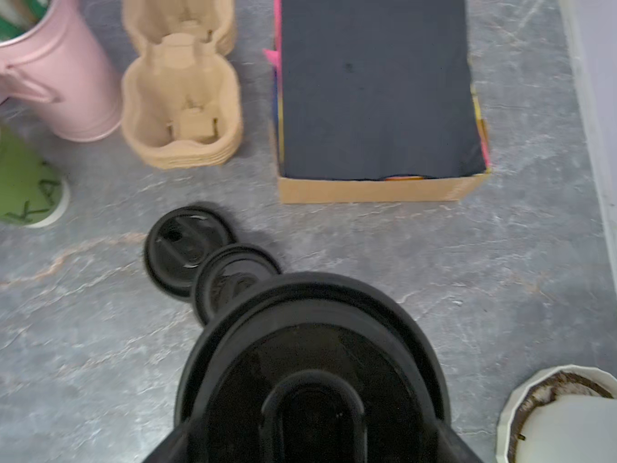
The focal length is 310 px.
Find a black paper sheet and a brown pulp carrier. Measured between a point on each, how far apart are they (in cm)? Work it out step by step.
Black paper sheet: pixel (374, 85), depth ~ 31.6 cm
Brown pulp carrier: pixel (181, 104), depth ~ 32.4 cm
Gap across the image ~ 20.2 cm
Depth gap = 32.4 - 31.6 = 0.8 cm
Distance = sqrt(gap across the image**2 + depth gap**2) = sqrt(20.2**2 + 0.8**2) = 20.2 cm
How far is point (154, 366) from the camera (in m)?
0.30
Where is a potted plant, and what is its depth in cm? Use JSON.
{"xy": [578, 450], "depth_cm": 24.4}
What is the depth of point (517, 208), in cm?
35.8
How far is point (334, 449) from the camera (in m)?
0.09
